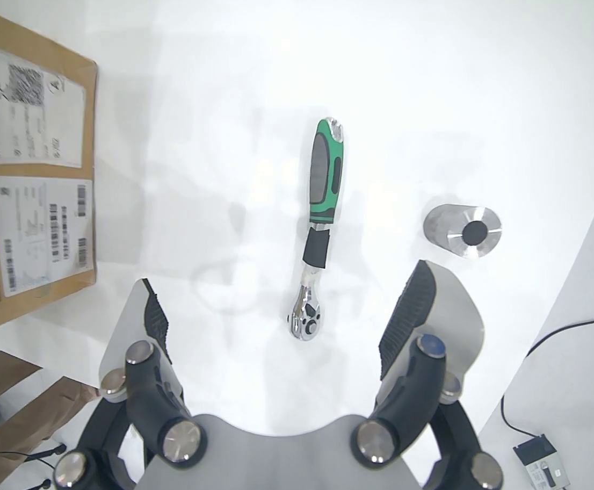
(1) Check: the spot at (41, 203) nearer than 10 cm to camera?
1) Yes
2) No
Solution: 2
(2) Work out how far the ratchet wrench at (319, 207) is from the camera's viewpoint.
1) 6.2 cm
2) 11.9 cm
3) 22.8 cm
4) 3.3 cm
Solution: 3
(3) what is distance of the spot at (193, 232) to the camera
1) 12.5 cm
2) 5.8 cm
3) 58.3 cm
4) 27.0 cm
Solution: 4
